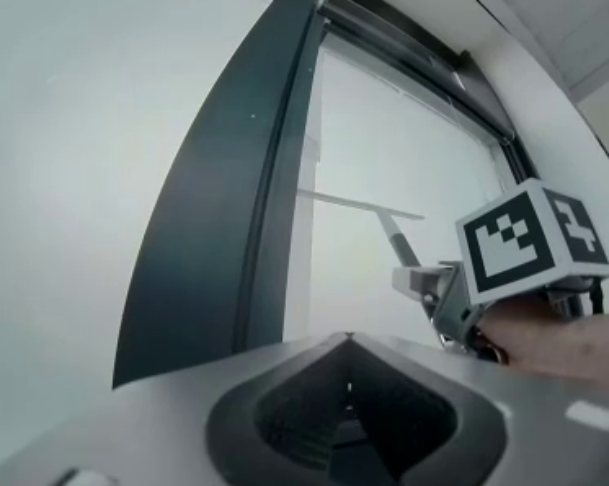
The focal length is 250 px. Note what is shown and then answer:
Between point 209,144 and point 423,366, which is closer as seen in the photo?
point 423,366

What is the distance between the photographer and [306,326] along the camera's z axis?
11.51 inches

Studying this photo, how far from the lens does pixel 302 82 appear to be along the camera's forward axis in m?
0.320

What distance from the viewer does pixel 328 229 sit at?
0.353m

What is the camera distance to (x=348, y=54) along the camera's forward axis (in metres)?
0.538

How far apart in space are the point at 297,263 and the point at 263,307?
0.121 meters

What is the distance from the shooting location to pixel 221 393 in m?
0.064

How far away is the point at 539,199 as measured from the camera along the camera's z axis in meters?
0.098

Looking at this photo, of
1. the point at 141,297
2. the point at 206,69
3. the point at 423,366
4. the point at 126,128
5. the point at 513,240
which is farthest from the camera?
the point at 206,69

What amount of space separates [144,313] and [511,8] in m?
1.879

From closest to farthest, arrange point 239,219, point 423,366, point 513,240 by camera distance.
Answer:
point 423,366, point 513,240, point 239,219

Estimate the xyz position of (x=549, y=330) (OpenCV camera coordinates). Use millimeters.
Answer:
(148, 60, 106)

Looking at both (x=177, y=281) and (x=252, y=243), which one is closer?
(x=177, y=281)

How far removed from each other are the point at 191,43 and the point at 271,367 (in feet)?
1.792

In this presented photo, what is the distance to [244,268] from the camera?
18.2cm

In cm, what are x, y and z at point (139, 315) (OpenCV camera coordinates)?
(-10.3, 4.6, 14.4)

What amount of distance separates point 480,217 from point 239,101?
24.0 centimetres

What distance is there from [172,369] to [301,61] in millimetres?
423

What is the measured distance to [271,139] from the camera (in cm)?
24.0

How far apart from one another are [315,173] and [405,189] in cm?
19.6

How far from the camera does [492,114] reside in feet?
2.028

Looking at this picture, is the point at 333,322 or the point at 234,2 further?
the point at 234,2

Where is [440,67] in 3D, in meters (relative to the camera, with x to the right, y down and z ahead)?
(0.671, -0.909, 0.962)
